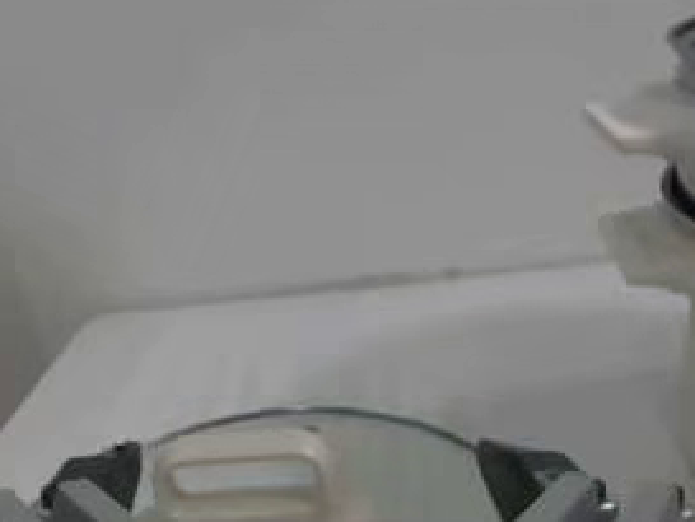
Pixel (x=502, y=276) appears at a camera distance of 28.8in.
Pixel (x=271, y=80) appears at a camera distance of 27.4in.
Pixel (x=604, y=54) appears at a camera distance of 27.0in.
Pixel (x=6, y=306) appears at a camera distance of 30.1in.
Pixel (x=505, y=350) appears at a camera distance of 23.7in.
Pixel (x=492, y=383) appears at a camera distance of 22.1in.
